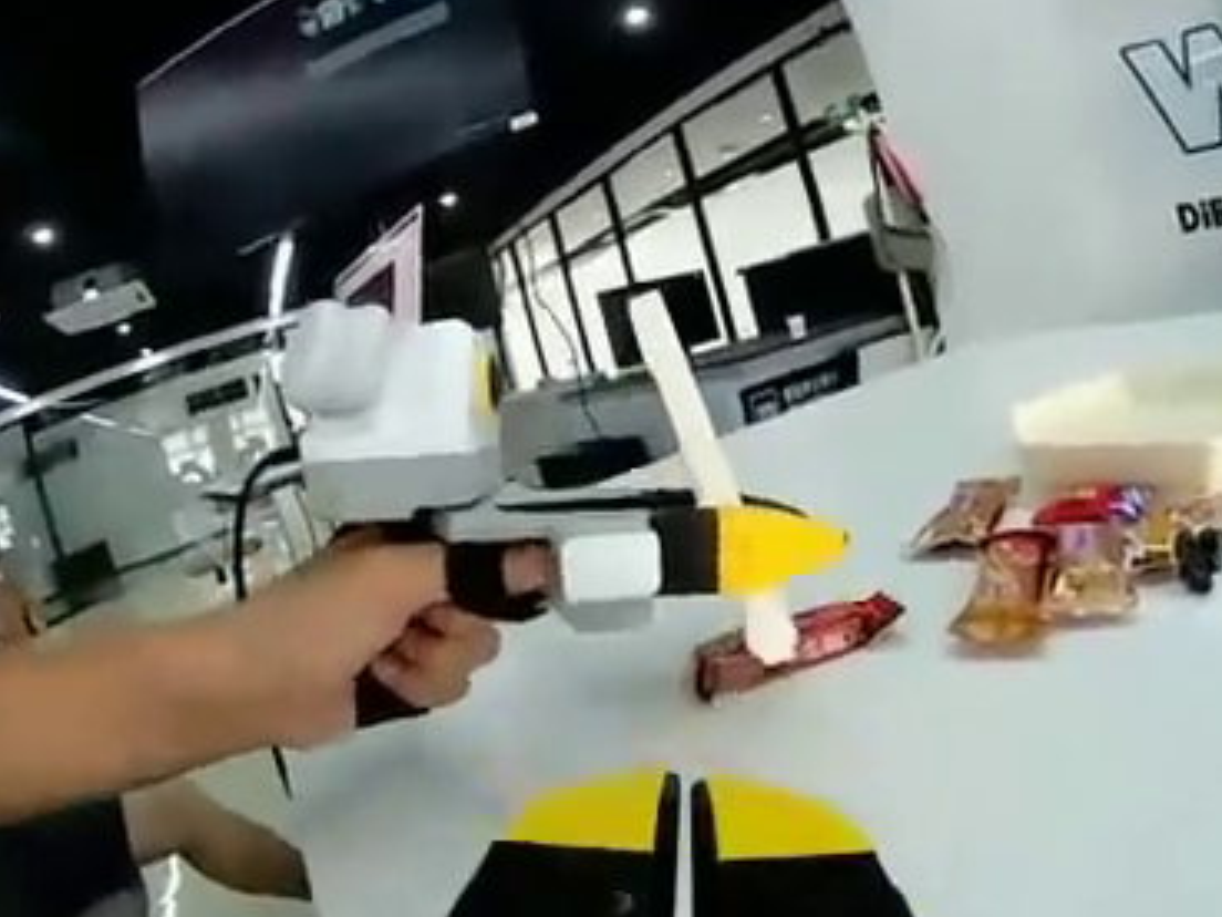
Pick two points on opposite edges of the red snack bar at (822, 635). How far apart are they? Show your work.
True size ≈ 8.5 cm
Opposite edges: (692, 676), (902, 611)
Size in the image = √((902 − 692)² + (676 − 611)²) = 220 px
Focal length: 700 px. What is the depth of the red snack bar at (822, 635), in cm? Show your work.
Distance = focal length × true size / size in the image = 700 × 8.5 / 220 = 27.0 cm
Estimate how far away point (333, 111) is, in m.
0.729
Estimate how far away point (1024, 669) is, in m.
0.209
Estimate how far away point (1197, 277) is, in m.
1.949
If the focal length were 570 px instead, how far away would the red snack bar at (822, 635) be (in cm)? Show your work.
Distance = focal length × true size / size in the image = 570 × 8.5 / 220 = 22.0 cm
